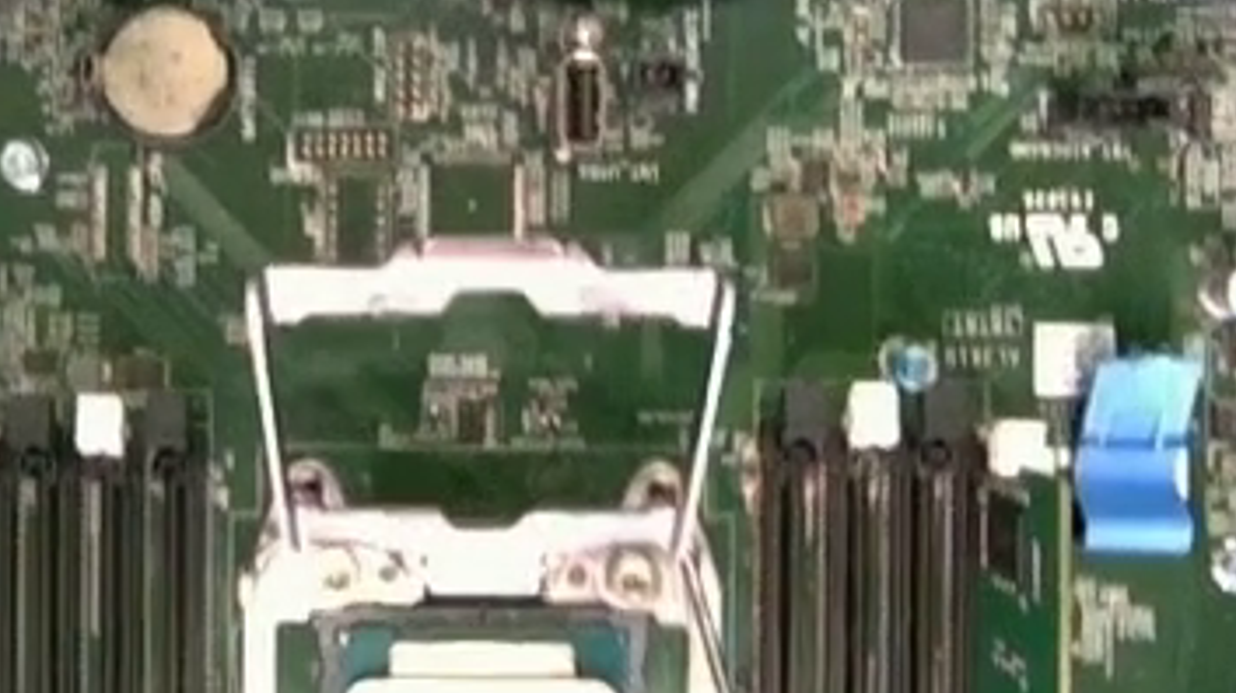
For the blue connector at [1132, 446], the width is 18 mm.
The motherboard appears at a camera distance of 203 mm.
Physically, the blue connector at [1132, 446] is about 30 mm in length.
